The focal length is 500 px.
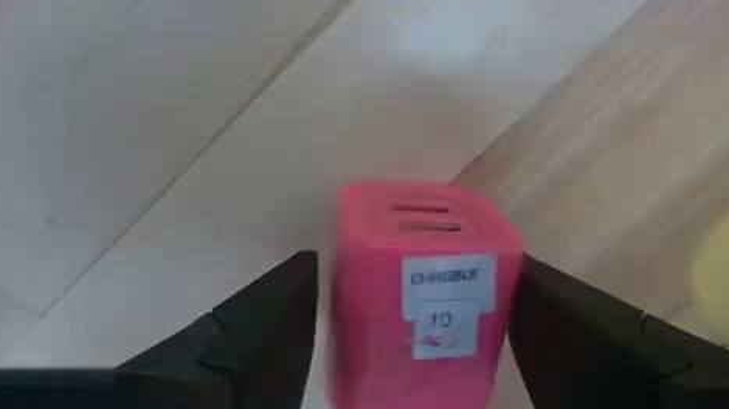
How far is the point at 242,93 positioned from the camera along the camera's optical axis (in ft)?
0.333

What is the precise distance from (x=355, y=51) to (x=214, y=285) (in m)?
0.062

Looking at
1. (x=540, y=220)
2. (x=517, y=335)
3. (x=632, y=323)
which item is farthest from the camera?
(x=540, y=220)

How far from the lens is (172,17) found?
9.4cm

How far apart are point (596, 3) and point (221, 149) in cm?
8.5

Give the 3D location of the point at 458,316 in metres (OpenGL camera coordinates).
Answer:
(0.017, -0.020, -0.090)

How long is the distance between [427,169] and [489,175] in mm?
15

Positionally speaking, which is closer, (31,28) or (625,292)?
(31,28)

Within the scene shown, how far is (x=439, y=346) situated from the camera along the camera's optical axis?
0.300 ft

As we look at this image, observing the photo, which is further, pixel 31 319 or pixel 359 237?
pixel 31 319

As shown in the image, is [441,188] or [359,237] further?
[441,188]

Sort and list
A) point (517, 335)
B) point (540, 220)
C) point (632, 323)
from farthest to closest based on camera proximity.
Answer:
point (540, 220)
point (517, 335)
point (632, 323)

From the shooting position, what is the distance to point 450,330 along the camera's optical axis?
0.298 feet

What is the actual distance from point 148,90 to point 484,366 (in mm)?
84

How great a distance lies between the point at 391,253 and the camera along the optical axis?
3.37 inches

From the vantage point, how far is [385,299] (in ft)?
0.289

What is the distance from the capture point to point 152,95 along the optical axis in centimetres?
9.9

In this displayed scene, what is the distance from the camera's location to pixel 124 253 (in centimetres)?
11.1

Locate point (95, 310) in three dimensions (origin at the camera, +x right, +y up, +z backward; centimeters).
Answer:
(-6.1, -2.4, -11.5)

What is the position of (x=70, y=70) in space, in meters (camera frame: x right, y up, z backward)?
(-0.056, 0.026, -0.095)

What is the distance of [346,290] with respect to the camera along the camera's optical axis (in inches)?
3.54

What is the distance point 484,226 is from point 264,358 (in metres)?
0.049

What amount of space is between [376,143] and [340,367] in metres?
0.047
